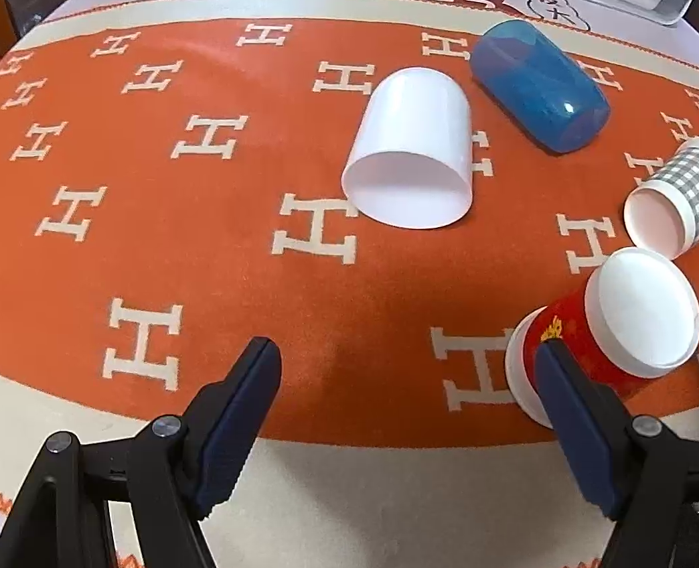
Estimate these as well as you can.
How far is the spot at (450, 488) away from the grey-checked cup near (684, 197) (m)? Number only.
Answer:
0.217
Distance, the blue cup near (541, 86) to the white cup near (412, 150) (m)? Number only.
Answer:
0.138
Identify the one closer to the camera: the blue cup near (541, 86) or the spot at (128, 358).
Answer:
spot at (128, 358)
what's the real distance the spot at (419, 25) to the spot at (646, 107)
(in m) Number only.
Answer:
0.261
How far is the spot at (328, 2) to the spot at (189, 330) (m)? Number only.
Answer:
0.383
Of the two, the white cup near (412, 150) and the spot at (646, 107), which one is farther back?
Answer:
spot at (646, 107)
